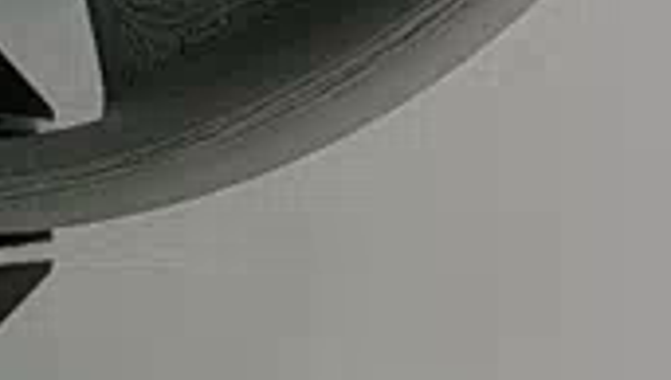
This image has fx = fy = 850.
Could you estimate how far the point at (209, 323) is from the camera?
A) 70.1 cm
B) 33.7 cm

B)

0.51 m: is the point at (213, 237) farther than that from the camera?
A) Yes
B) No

B)

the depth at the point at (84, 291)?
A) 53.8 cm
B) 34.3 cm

B)

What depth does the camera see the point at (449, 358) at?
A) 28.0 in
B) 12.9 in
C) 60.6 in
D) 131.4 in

B)

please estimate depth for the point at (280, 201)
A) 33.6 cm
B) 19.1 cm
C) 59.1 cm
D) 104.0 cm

A)

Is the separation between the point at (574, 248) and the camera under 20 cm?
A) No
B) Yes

A)

